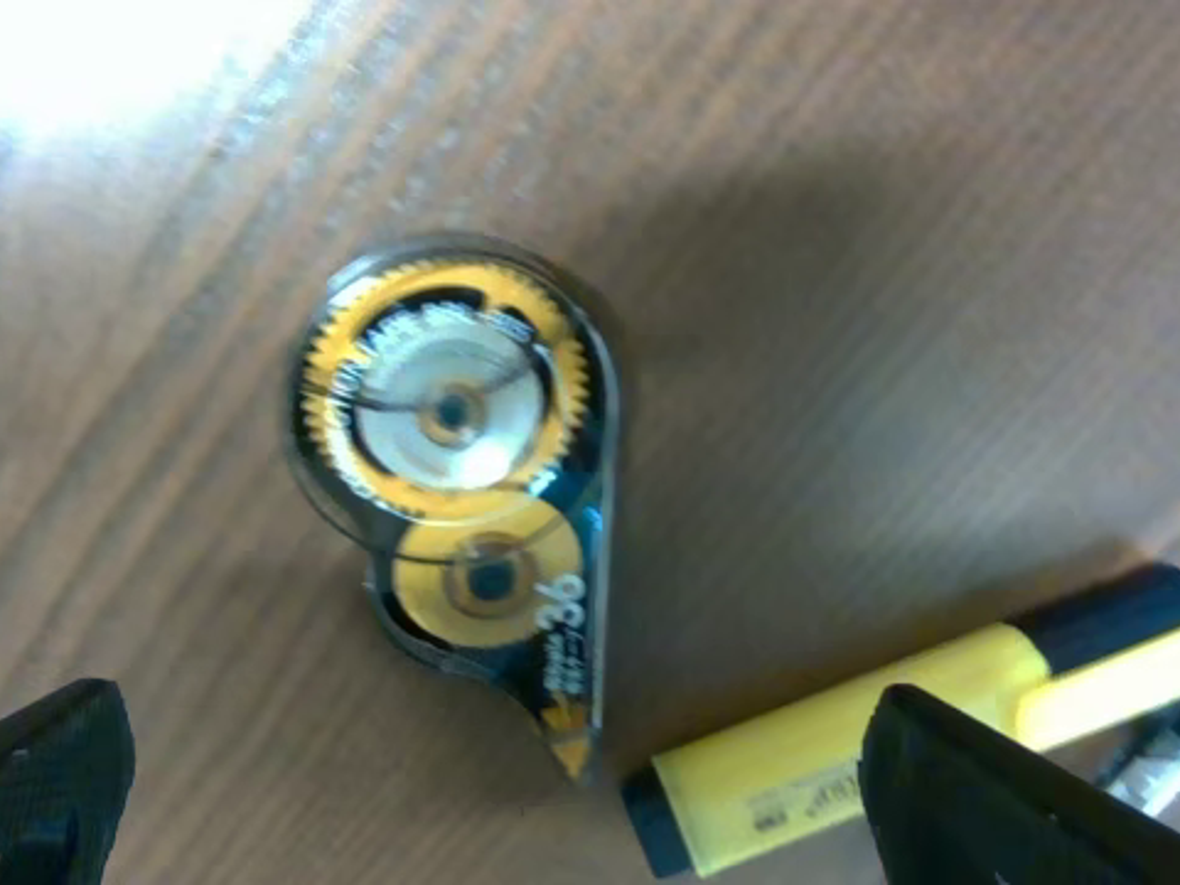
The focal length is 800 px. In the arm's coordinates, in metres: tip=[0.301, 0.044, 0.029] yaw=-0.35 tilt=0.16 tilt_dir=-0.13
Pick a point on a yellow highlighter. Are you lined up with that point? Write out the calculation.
Yellow highlighter: pixel (1055, 674)
Spot straight below the gripper: (451, 573)
Gap right in the image ≈ 0.116 m
Gap up in the image ≈ -0.031 m
Image right, in the arm's axes = (cos(yaw), sin(yaw)) = (cos(-0.35), sin(-0.35)) = (0.939, -0.343)
Image up, in the arm's axes = (-sin(yaw), cos(yaw)) = (0.343, 0.939)
Move = gap right * image right + gap up * image up = 0.116 * (0.939, -0.343) + (-0.031) * (0.343, 0.939) = (0.098, -0.069) m
New position = tip + move = (0.301, 0.044) + (0.098, -0.069) = (0.399, -0.025) m
Distance to move = sqrt(0.098^2 + (-0.069)^2) = 0.120 m
Lined up (within 0.02 m)? 0.120 >= 0.02, so no
